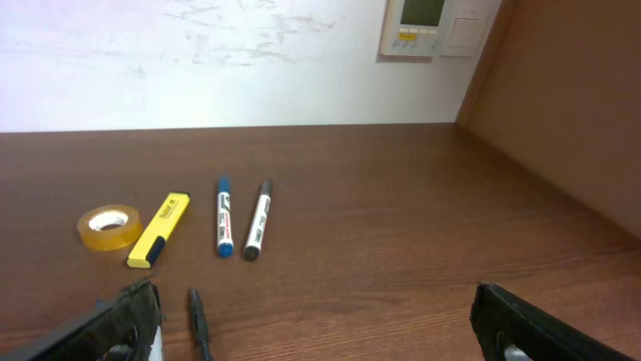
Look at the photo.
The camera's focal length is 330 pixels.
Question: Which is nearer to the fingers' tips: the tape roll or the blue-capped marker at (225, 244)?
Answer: The blue-capped marker.

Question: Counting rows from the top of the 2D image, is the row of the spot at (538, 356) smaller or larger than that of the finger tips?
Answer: Larger.

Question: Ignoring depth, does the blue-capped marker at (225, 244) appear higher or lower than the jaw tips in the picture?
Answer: Higher.

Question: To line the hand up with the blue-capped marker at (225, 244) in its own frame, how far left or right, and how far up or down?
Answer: Left: 9.5 cm, down: 12.6 cm.

